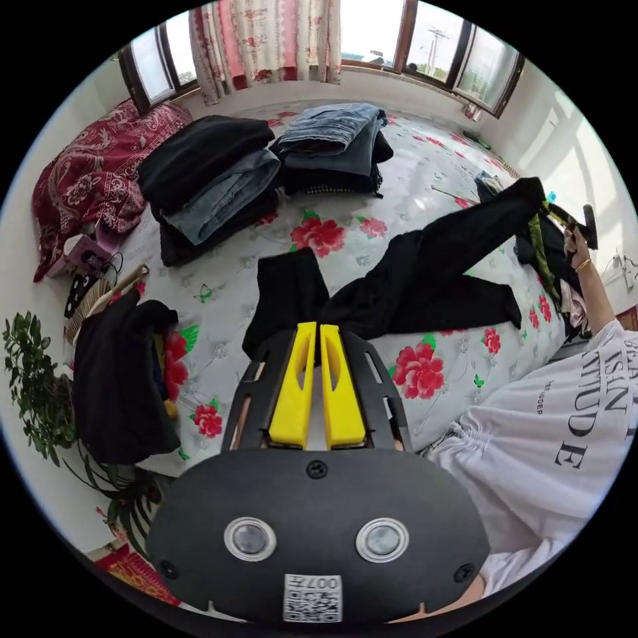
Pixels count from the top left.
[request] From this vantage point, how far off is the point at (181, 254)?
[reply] 45 centimetres
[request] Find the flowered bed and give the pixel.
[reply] (405, 166)
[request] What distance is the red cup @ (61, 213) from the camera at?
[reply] Can't see any red cup
